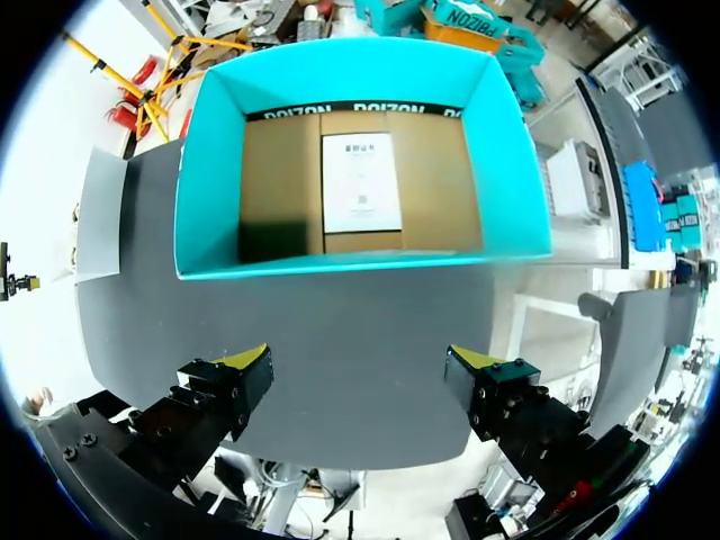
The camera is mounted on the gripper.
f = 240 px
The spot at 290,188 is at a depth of 34.4 cm.
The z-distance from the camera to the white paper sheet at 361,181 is 34.5 cm.
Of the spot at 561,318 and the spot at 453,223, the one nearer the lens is the spot at 453,223.
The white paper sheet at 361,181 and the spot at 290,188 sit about 11.0 cm from each other.
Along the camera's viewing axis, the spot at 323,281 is 35.0 cm out.
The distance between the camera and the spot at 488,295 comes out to 35.3 cm.
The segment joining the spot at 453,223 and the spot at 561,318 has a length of 49.4 cm.
